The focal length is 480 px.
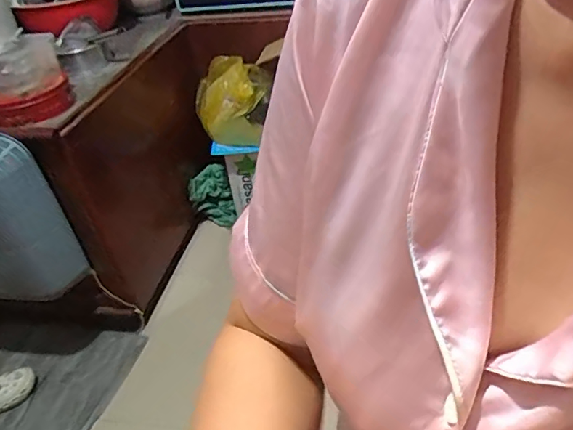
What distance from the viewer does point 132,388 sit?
1.561m

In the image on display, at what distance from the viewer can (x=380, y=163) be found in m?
0.214

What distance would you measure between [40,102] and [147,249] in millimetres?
768

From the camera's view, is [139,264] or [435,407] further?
[139,264]

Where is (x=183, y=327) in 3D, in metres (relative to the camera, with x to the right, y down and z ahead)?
(-0.369, 0.405, 1.745)

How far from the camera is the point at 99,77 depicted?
4.788 ft

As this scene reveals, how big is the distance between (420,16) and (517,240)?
10.1 centimetres

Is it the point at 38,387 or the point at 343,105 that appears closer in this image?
the point at 343,105

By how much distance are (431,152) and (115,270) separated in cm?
171.4

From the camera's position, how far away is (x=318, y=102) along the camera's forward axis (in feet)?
0.763

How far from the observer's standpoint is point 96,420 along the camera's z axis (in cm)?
145.1

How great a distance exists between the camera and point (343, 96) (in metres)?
0.217

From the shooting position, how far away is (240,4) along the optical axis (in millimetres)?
1910

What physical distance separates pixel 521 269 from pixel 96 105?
1.432 meters

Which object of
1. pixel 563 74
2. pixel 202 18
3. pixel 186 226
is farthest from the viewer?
pixel 186 226

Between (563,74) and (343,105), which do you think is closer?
(563,74)

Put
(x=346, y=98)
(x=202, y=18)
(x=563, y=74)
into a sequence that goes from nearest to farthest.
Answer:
(x=563, y=74)
(x=346, y=98)
(x=202, y=18)

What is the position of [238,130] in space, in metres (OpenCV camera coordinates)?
(-0.178, -0.317, 1.812)

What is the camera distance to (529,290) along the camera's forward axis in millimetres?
182

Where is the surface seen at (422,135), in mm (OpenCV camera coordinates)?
(55, -32, 193)

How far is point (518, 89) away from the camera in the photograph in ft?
0.568

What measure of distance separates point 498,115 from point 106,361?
1719mm

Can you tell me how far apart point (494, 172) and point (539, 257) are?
0.120 feet
